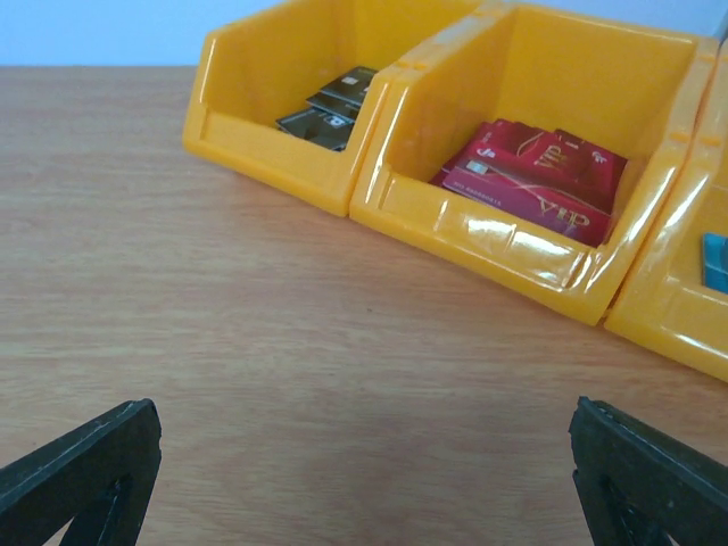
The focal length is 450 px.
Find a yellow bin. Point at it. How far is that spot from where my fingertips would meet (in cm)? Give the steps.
Where the fingertips would meet: pixel (363, 428), depth ≈ 9.5 cm
Yellow bin: pixel (615, 84), depth ≈ 26.3 cm
Ahead = object depth − fingertip depth = 26.3 − 9.5 = 16.8 cm
Right of the fingertips ≈ 15.1 cm
Down from the fingertips ≈ -14.4 cm
Distance = √(ahead² + right² + down²) = √(16.8² + 15.1² + (-14.4)²) = 26.8 cm
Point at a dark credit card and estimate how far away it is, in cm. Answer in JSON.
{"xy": [349, 88], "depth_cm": 33.4}
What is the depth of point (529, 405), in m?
0.177
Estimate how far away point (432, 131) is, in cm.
23.9
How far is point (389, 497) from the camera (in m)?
0.154
